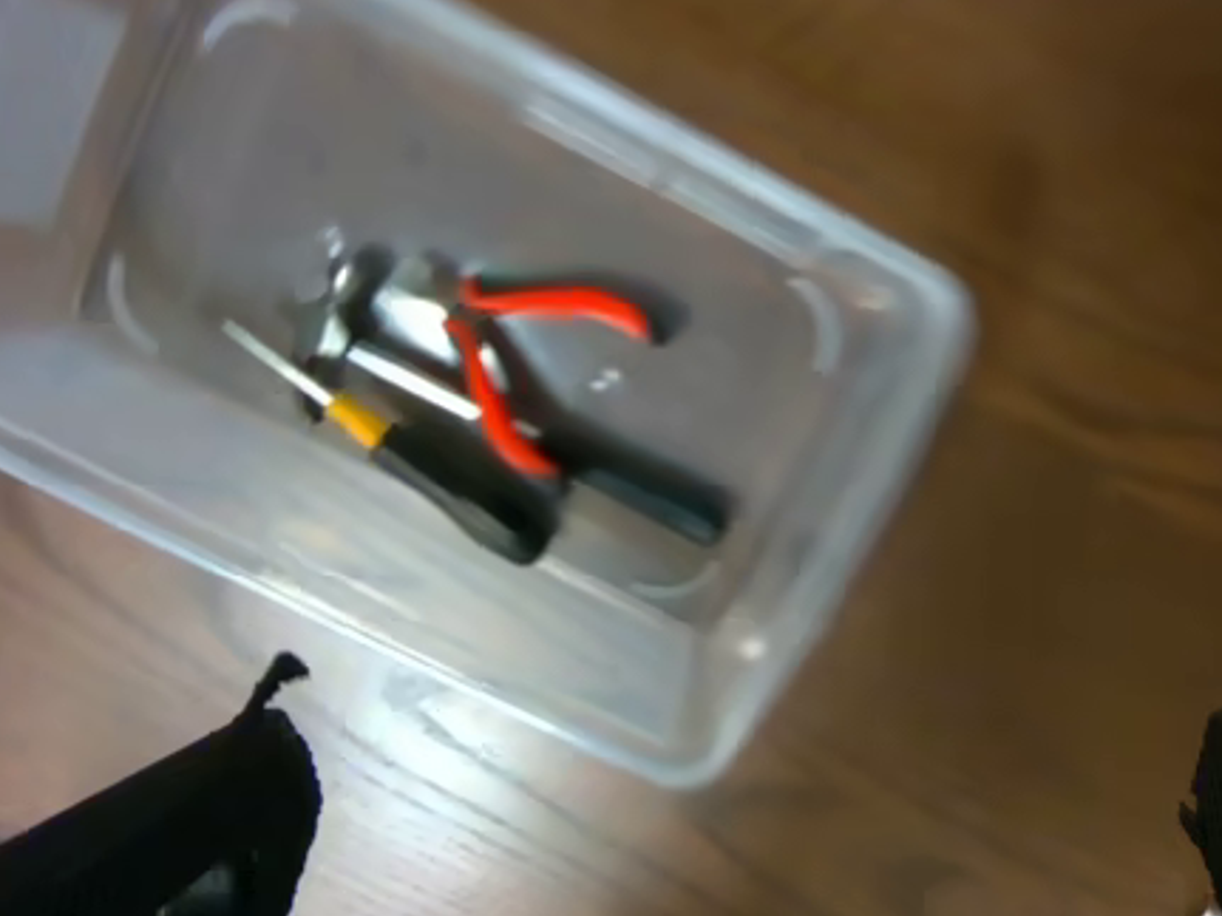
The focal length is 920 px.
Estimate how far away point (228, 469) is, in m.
0.385
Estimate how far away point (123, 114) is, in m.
0.358
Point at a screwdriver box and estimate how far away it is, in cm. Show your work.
Position in the image: (151, 109)
Opposite edges: (220, 572), (489, 22)
Size in the image = √((489 − 220)² + (572 − 22)²) = 612 px
True size ≈ 25.0 cm
Depth = focal length × true size ÷ size in the image = 920 × 25.0 ÷ 612 = 37.6 cm
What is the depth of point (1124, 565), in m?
0.392
